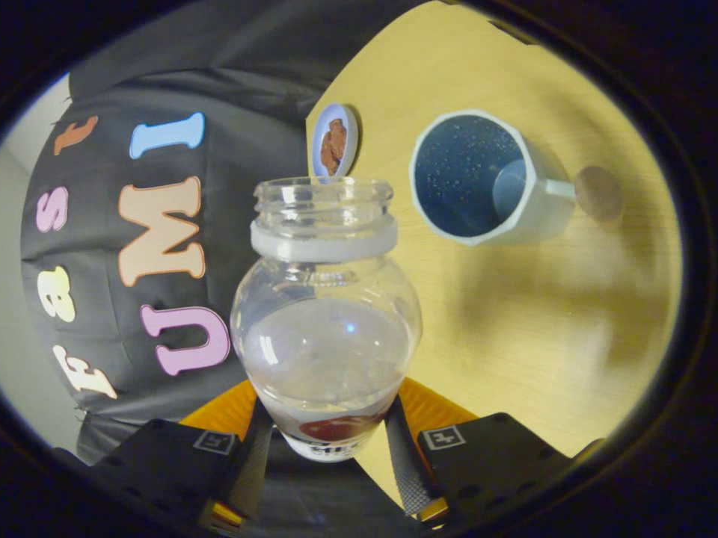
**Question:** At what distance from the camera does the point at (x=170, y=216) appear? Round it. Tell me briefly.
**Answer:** From where the picture was taken, the point at (x=170, y=216) is about 57 cm away.

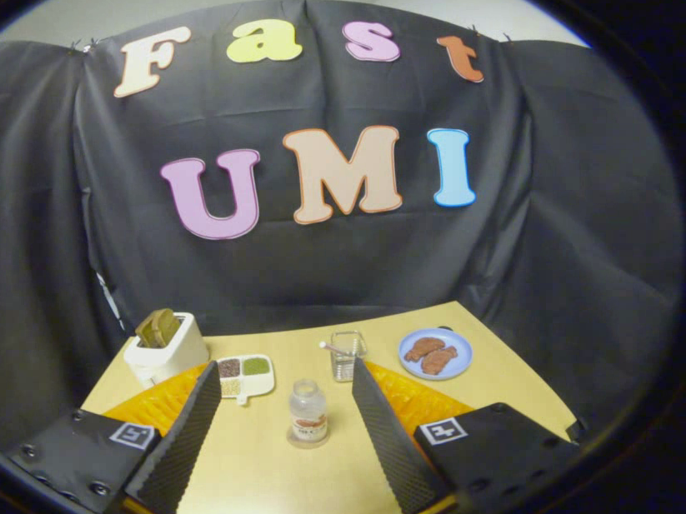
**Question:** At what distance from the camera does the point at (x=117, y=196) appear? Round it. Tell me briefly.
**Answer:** From where the picture was taken, the point at (x=117, y=196) is about 62 cm away.

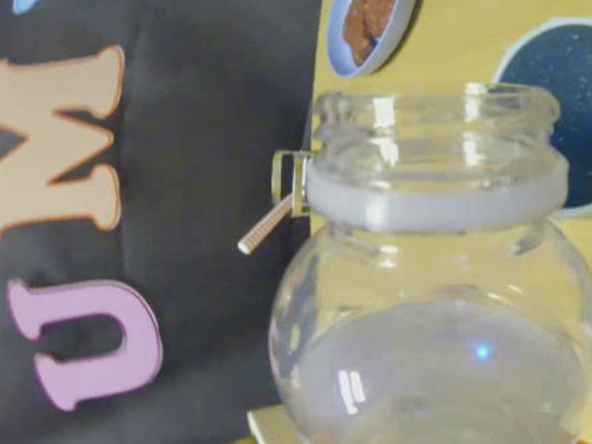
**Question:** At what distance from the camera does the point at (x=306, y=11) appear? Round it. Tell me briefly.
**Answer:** From where the picture was taken, the point at (x=306, y=11) is about 77 cm away.

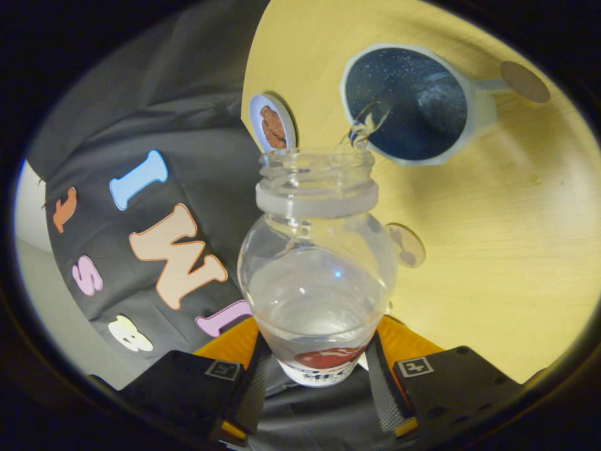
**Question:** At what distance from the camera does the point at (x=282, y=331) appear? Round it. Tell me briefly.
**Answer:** From where the picture was taken, the point at (x=282, y=331) is about 7 cm away.

